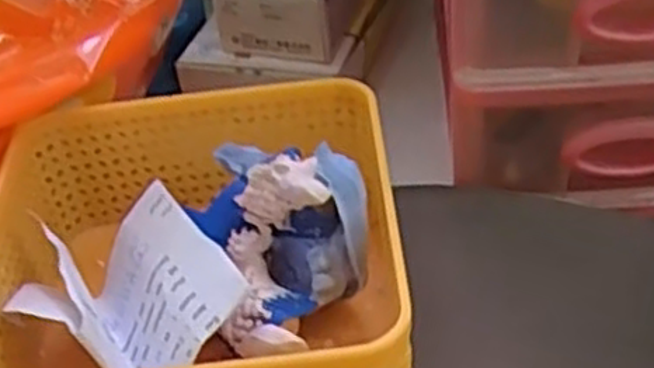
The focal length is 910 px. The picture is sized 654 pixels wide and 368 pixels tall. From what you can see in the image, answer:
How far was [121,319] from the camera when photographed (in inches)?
12.45

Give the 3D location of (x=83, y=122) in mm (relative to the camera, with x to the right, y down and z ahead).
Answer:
(-89, -22, 338)

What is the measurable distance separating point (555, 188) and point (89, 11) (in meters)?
0.196

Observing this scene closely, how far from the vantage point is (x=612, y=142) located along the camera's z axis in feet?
1.097

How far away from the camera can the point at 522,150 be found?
364 mm

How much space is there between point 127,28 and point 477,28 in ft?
0.437

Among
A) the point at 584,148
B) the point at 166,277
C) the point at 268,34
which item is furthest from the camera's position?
the point at 268,34

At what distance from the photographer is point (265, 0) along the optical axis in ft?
1.308

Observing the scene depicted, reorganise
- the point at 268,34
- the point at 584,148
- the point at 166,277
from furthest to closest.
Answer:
1. the point at 268,34
2. the point at 584,148
3. the point at 166,277

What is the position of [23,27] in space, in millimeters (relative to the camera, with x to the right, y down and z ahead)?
(-117, -60, 358)

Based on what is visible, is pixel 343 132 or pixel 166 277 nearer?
pixel 166 277

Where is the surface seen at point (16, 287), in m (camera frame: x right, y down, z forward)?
(-0.103, 0.034, 0.304)

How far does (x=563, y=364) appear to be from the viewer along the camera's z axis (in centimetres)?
30.9

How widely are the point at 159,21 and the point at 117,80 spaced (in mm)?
30

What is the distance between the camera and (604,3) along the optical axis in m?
0.302

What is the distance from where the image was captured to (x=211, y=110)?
33.9cm

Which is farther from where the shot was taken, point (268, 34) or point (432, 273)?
point (268, 34)

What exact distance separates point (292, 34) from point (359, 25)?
0.044m

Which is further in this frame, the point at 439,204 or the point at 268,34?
the point at 268,34

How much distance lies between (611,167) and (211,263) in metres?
0.156

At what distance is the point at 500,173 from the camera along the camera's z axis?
36.6 cm

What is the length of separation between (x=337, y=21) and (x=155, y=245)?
0.156 metres

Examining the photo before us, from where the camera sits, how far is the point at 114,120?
339 mm
